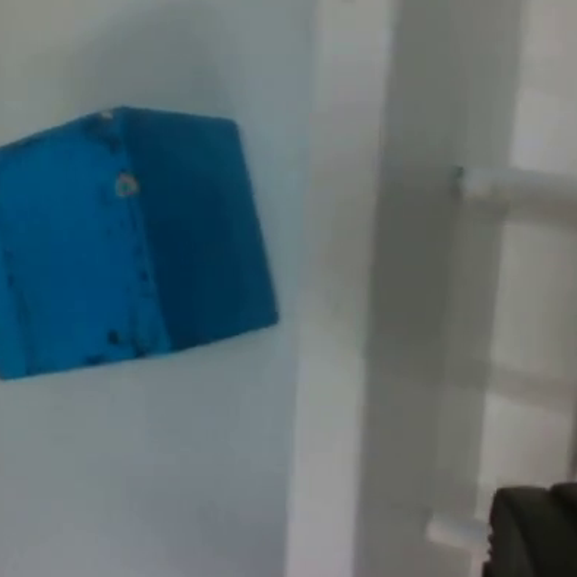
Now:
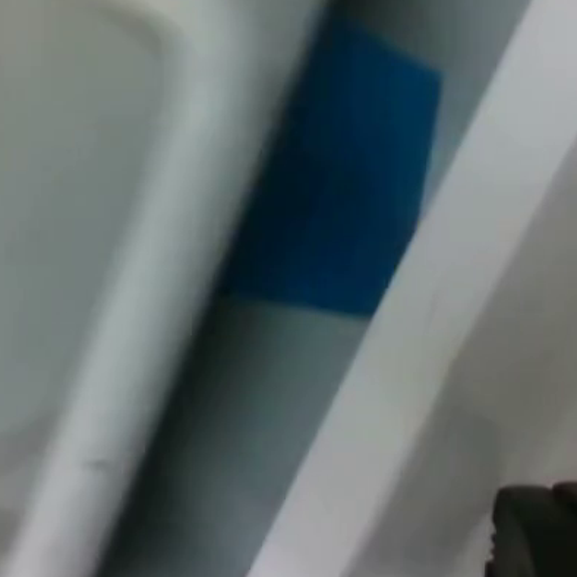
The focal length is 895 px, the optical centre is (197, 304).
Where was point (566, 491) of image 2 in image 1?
on the gripper
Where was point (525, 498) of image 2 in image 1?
on the gripper
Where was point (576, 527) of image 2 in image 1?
on the gripper
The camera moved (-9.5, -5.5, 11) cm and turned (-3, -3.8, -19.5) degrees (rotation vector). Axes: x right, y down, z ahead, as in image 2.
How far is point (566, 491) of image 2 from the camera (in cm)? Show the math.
Same point in image 1: it moves with the camera, so can't triangulate
Depth ≈ 11.5 cm
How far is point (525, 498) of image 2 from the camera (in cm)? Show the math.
Same point in image 1: it moves with the camera, so can't triangulate
Depth ≈ 11.1 cm
